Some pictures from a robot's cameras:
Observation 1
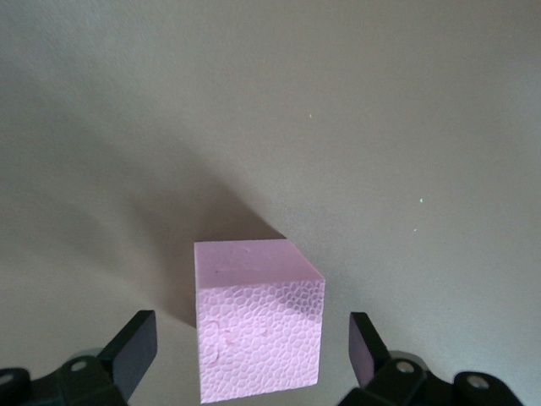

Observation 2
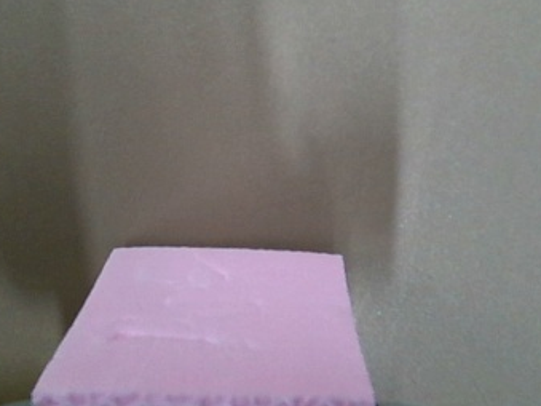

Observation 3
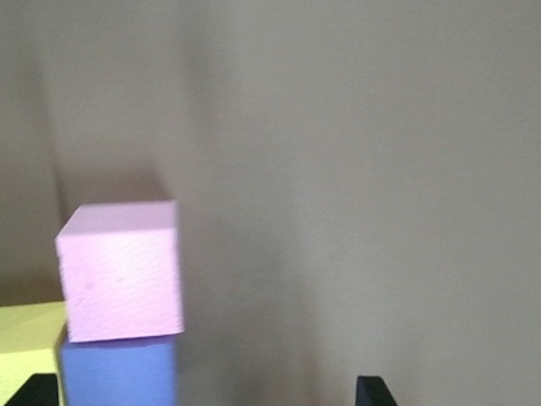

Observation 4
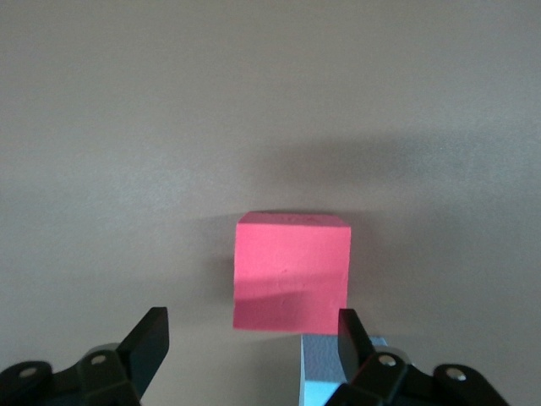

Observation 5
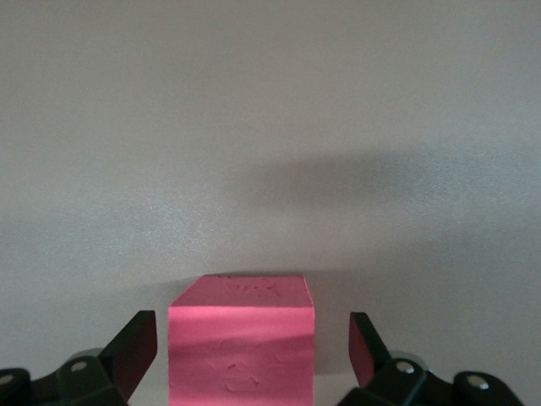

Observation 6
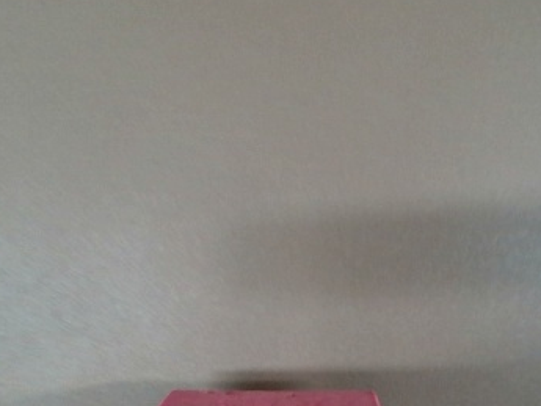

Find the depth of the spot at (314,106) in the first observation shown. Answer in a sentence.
The camera sees the spot at (314,106) in the first observation shown at a depth of 197 mm.
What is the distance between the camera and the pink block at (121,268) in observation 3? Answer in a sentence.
By my estimate, the pink block at (121,268) in observation 3 is 251 mm from the camera.
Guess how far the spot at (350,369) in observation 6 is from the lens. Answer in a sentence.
Measured from the camera, the spot at (350,369) in observation 6 is 211 mm away.
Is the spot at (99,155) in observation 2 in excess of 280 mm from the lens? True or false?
false
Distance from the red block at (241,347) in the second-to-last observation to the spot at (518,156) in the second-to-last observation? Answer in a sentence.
The vector from the spot at (518,156) in the second-to-last observation to the red block at (241,347) in the second-to-last observation has a length of 188 mm.
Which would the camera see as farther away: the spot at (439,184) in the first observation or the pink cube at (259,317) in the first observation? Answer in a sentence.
Ranking the spot at (439,184) in the first observation and the pink cube at (259,317) in the first observation by depth, the farther comes out as the spot at (439,184) in the first observation.
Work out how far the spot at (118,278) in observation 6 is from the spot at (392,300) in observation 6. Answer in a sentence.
A string stretched from the spot at (118,278) in observation 6 to the spot at (392,300) in observation 6 would measure 98 mm.
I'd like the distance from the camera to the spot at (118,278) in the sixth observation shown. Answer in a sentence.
The spot at (118,278) in the sixth observation shown appears at a camera distance of 218 mm.
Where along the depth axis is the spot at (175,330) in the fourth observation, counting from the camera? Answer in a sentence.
In camera coordinates, the spot at (175,330) in the fourth observation has a depth of 243 mm.
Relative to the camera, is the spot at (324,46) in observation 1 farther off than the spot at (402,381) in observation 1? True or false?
true
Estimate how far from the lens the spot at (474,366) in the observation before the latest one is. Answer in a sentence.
The spot at (474,366) in the observation before the latest one lies at roughly 192 mm from the camera.
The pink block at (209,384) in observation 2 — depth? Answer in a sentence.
The pink block at (209,384) in observation 2 is at a depth of 107 mm.
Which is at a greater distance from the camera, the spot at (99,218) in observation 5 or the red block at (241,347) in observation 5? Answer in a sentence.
For the spot at (99,218) in observation 5 versus the red block at (241,347) in observation 5, the deeper object is the spot at (99,218) in observation 5.
